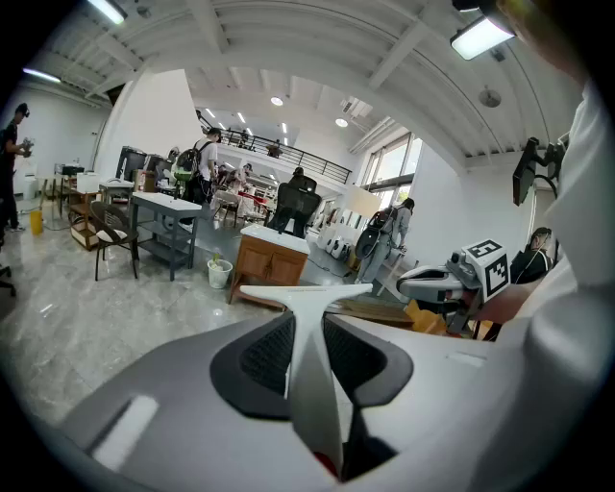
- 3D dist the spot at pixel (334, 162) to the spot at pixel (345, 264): 547 centimeters.
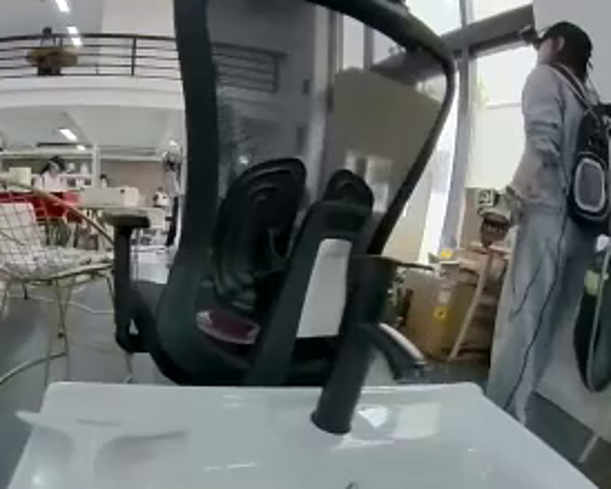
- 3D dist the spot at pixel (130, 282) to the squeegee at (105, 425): 45 centimeters.
